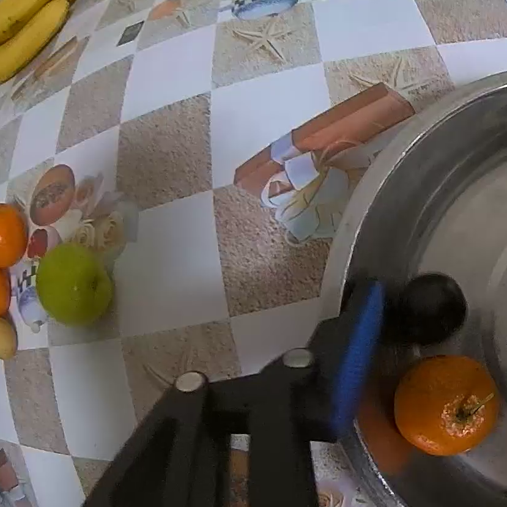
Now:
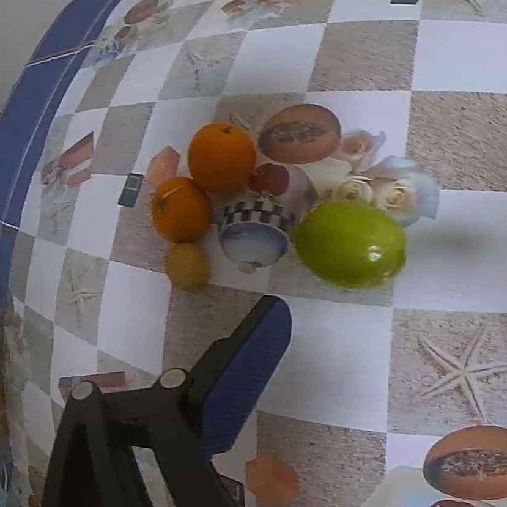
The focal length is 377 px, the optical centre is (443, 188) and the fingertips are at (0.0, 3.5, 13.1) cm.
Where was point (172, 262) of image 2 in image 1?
out of view
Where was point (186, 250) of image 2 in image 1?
out of view
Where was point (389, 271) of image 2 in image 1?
[106, 302]
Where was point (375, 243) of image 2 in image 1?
[71, 277]
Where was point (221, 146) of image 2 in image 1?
out of view
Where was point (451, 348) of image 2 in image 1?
[169, 369]
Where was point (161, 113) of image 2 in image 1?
out of view
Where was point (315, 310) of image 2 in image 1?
[74, 354]
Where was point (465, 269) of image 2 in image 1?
[164, 285]
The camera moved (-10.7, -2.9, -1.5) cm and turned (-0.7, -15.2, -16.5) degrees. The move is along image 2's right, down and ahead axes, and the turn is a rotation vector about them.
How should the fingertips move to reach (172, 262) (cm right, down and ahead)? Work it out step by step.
Same point in image 1: out of view, so can't triangulate
Estimated depth ~ 15.6 cm
Right of the camera ~ -14.1 cm
Down from the camera ~ 3.8 cm
Offset = (right, down, depth) - fingertips = (-14.1, 3.8, 15.6) - (0.0, 3.5, 13.1) = (-14.1, 0.3, 2.5) cm
Would closing now pinch that exact spot? no
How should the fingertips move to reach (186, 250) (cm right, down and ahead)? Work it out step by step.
Same point in image 1: out of view, so can't triangulate
Estimated depth ~ 16.1 cm
Right of the camera ~ -13.4 cm
Down from the camera ~ 3.2 cm
Offset = (right, down, depth) - fingertips = (-13.4, 3.2, 16.1) - (0.0, 3.5, 13.1) = (-13.4, -0.3, 3.0) cm
Would closing now pinch that exact spot? no
